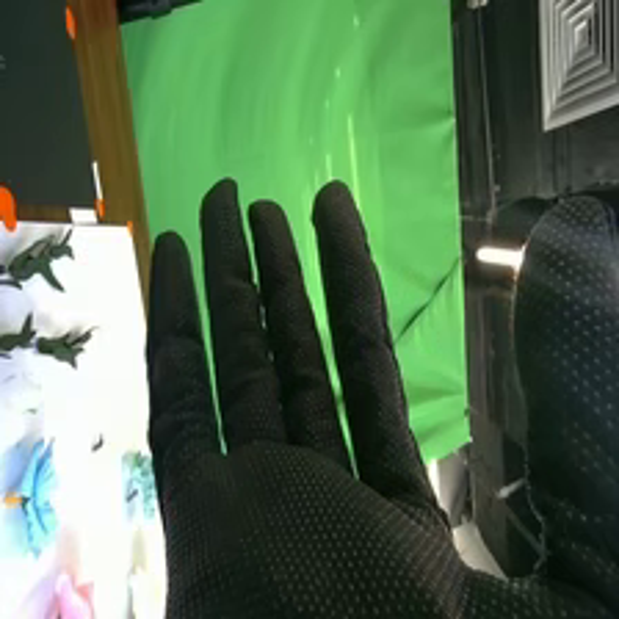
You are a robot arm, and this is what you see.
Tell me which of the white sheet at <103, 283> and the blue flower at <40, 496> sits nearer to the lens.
the blue flower

